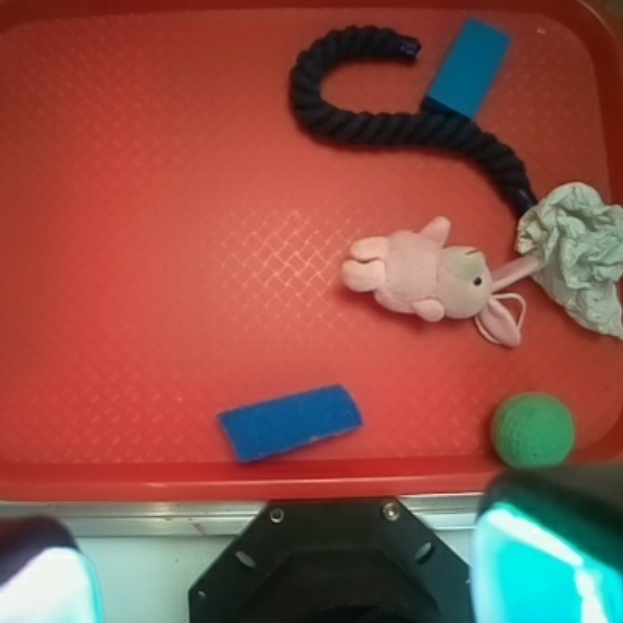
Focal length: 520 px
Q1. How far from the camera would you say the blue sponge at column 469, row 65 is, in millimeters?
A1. 288 millimeters

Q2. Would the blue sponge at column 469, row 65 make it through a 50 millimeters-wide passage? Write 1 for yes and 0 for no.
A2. 1

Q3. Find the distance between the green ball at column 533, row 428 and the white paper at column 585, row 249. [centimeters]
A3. 9.8 centimeters

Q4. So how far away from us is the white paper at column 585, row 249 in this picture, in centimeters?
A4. 26.5 centimeters

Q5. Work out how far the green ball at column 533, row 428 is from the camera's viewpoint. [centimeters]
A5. 25.1 centimeters

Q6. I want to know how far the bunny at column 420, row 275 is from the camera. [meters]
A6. 0.262 meters

